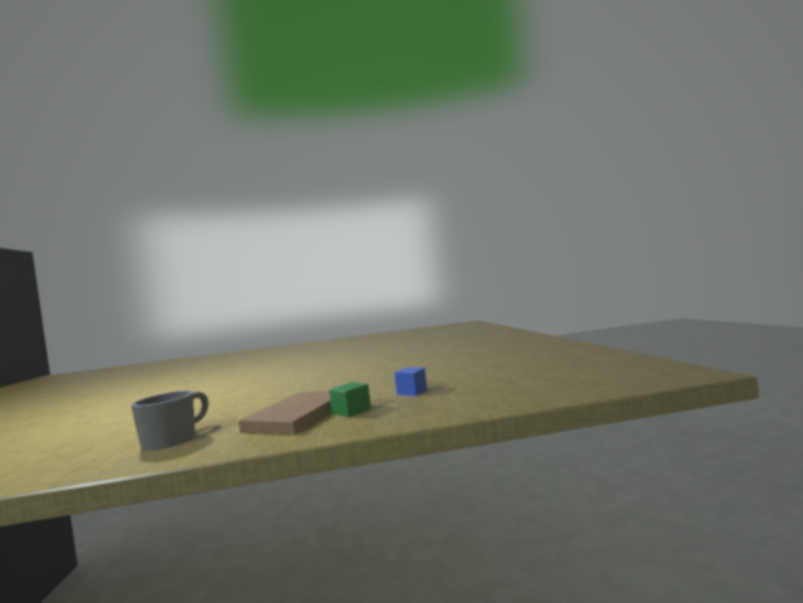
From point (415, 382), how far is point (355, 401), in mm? 106 millimetres
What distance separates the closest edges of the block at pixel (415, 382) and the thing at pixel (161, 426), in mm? 275 millimetres
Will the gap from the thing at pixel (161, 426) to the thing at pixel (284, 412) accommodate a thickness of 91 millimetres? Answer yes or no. no
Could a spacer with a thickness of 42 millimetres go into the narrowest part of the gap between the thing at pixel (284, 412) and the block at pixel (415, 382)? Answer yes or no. yes
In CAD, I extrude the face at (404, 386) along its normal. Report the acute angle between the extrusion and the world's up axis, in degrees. 90°
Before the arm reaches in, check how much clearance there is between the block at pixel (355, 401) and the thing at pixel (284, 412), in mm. 7 millimetres
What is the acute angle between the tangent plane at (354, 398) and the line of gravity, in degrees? 0°
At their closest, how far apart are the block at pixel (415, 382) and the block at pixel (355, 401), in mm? 67 millimetres
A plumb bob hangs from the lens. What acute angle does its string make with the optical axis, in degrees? 88°
